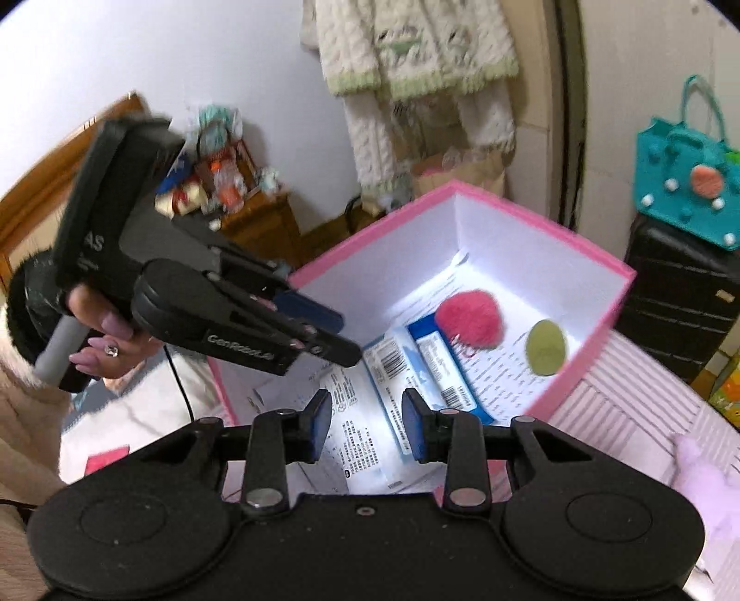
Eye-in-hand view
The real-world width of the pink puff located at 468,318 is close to 61 millimetres.
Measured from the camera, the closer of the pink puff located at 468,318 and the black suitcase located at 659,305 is the pink puff.
